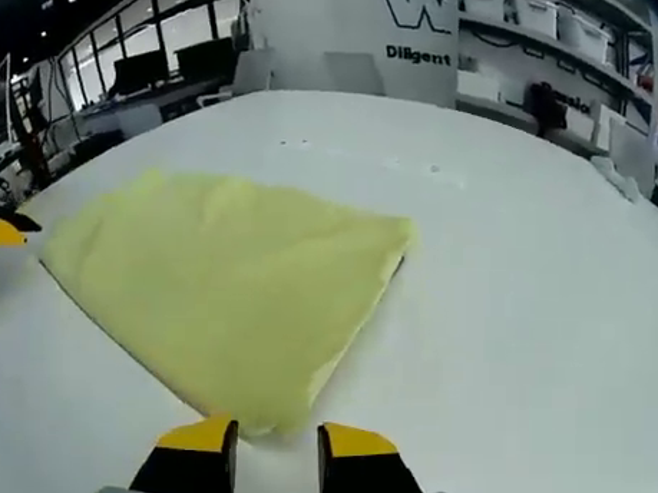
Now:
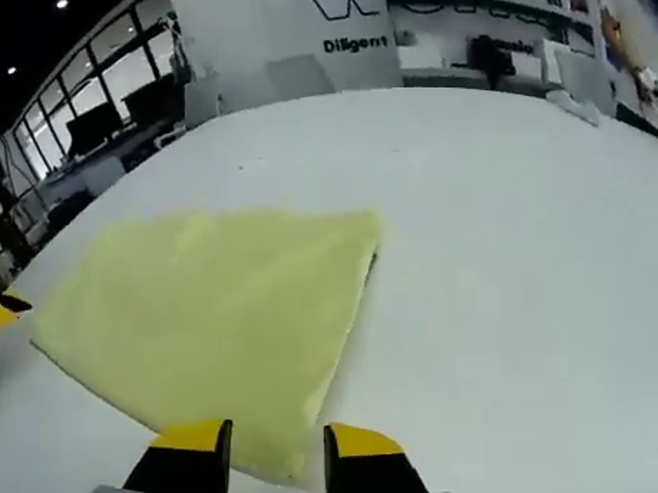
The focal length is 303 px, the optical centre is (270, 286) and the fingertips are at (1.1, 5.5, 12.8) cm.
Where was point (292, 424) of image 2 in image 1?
[294, 399]
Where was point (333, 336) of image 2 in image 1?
[345, 327]
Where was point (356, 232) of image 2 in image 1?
[387, 234]
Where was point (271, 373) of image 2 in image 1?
[281, 345]
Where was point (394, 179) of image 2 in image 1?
[433, 194]
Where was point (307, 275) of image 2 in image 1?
[334, 261]
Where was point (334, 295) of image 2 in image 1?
[354, 289]
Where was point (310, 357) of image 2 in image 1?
[319, 342]
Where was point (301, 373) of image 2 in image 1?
[308, 354]
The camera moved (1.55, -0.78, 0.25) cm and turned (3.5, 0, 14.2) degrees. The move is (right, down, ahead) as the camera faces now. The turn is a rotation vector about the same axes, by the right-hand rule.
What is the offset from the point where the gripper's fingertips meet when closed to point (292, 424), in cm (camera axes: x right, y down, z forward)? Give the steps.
In image 1: (294, 399)
Lens distortion: small
With the camera's turn undone = (294, 399) rotated by (-3.5, 0, -14.2) degrees = (325, 411)
Parallax in x = 325 - 292 = 33 px
Pixels from centre = 325 - 270 = 55 px
Depth = (focal length * move right - pixels from centre * move ahead) / parallax = (303 * 1.55 - 55 * 0.25) / 33 = (469.65 - 13.75) / 33 = 455.9 / 33 = 13.8 cm
Right of the camera ~ 1.1 cm
Down from the camera ~ 6.8 cm
From the fingertips = (right, down, depth) - fingertips = (1.1, 6.8, 13.8) - (1.1, 5.5, 12.8) = (0.0, 1.3, 1.0) cm
Is that point where the fingertips would close? maybe
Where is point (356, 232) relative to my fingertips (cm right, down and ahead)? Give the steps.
In image 1: (387, 234)
Lens distortion: too large to triangulate
Depth by eye ~ 23.2 cm
Right of the camera ~ 6.8 cm
Down from the camera ~ -4.2 cm
From the fingertips = (right, down, depth) - fingertips = (6.8, -4.2, 23.2) - (1.1, 5.5, 12.8) = (5.7, -9.7, 10.4) cm
Is that point where the fingertips would close? no
